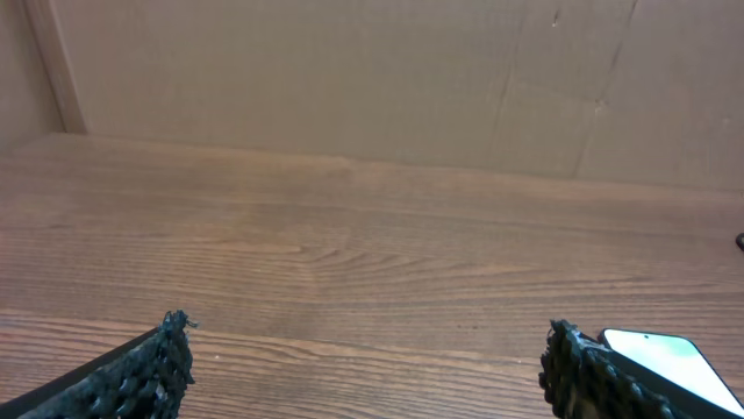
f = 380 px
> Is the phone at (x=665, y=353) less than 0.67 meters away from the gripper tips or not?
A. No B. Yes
B
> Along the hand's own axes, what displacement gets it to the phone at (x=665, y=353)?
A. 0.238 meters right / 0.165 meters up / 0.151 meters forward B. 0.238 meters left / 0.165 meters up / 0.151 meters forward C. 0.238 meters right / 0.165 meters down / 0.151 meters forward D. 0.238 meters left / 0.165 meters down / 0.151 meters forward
C
